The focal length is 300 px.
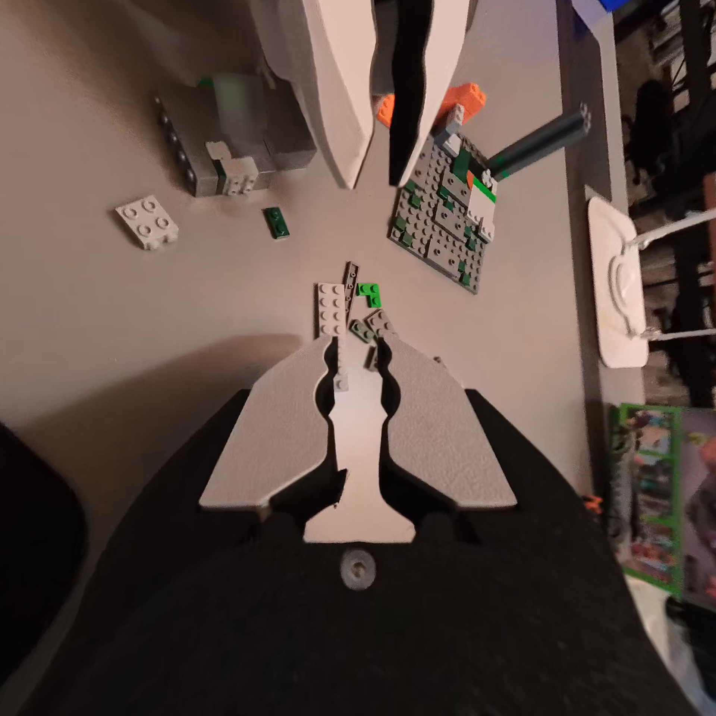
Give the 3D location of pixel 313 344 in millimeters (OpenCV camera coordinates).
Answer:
(-18, -5, 117)

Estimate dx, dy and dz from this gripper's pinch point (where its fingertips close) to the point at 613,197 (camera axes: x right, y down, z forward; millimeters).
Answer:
(376, -228, 298)

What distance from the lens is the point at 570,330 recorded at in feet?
1.119

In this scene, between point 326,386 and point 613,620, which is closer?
point 613,620

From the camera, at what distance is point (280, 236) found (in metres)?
0.165

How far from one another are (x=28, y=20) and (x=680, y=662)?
1174mm

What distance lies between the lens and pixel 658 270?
263.5 cm

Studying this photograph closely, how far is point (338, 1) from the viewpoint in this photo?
0.086 m

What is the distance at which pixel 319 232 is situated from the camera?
0.182 metres

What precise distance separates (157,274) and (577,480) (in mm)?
415

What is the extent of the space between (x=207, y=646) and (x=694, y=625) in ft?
7.933

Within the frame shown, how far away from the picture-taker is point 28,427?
0.112 meters

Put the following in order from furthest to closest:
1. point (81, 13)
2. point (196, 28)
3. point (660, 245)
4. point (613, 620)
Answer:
point (660, 245), point (196, 28), point (81, 13), point (613, 620)

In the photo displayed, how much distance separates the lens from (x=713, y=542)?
0.950ft

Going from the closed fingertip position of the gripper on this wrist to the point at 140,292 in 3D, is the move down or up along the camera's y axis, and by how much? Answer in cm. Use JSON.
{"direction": "up", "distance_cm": 2.0}

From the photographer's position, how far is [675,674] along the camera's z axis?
0.512 m

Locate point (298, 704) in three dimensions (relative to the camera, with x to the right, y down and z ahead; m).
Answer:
(-0.007, 0.043, 0.037)

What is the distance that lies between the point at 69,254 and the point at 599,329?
48.9 cm

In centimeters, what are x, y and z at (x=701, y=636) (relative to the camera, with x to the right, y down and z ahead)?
(154.8, 125.4, 135.5)

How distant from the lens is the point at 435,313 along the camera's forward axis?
0.753 ft

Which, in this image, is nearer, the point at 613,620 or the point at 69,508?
the point at 613,620

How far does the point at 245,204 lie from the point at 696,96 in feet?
6.613

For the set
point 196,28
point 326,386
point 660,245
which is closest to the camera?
point 326,386

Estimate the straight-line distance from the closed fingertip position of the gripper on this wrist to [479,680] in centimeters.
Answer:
11.8

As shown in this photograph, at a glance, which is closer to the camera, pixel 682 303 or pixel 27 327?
pixel 27 327

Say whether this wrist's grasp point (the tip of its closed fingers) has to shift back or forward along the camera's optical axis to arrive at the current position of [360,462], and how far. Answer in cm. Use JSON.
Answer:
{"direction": "forward", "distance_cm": 4.1}

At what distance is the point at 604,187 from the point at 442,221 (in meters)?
0.373
